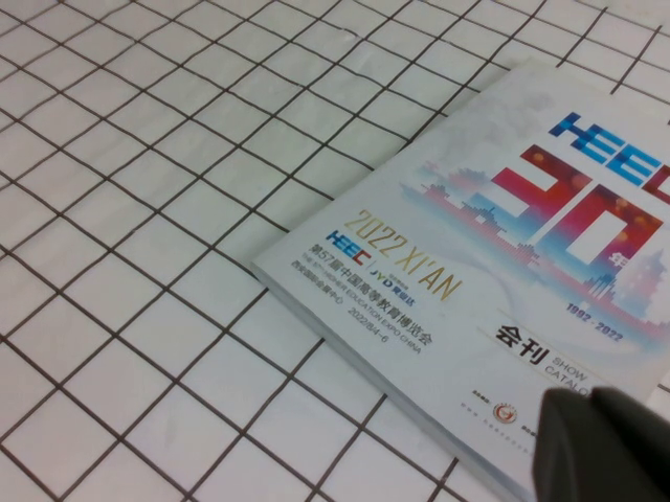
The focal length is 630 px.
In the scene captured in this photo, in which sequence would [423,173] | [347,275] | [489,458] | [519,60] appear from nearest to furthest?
[489,458] < [347,275] < [423,173] < [519,60]

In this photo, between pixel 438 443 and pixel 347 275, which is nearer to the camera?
pixel 438 443

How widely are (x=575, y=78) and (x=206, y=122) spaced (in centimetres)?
28.2

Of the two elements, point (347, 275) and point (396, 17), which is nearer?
point (347, 275)

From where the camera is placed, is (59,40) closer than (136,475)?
No

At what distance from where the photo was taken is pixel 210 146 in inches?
17.83

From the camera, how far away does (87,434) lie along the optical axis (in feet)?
1.069

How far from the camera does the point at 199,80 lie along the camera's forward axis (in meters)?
0.496

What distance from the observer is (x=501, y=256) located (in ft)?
1.253

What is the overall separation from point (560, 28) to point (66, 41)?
0.416 metres

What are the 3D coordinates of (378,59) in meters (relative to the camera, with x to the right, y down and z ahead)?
(0.040, -0.171, 0.516)

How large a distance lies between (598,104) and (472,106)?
93 mm

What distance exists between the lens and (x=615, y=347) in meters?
0.348

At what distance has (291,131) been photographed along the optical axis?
0.464 meters

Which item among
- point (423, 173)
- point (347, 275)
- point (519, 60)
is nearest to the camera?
point (347, 275)

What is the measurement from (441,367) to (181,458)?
14.2 centimetres

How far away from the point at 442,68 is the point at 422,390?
11.50 inches

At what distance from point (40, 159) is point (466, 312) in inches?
12.17

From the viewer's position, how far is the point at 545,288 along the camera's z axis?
14.57 inches

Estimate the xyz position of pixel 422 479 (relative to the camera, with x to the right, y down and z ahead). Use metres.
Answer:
(0.046, 0.106, 0.314)

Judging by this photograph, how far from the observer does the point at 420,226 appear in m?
0.393

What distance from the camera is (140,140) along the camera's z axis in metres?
0.455

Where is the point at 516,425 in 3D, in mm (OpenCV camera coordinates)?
(95, 80, 321)
